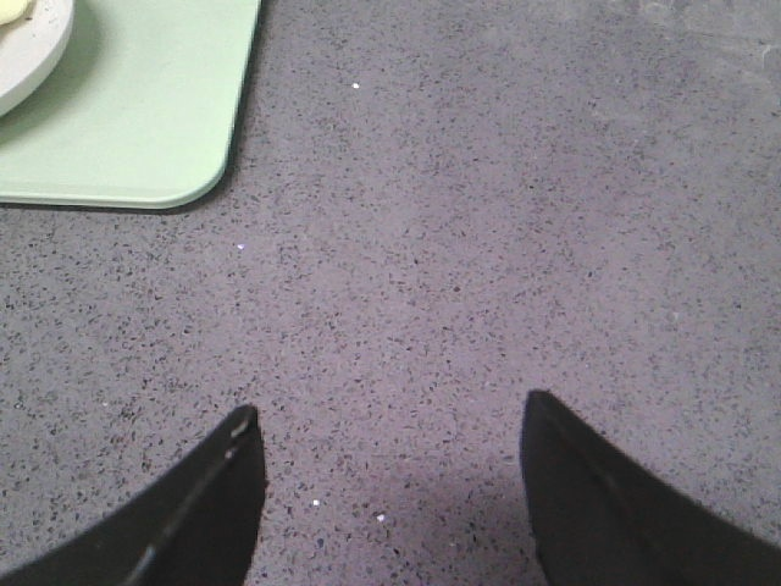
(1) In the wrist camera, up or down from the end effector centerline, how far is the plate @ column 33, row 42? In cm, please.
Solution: Up: 7.7 centimeters
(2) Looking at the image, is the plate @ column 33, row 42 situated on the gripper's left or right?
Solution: Left
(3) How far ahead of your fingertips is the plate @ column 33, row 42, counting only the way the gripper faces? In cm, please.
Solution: 30.6 centimeters
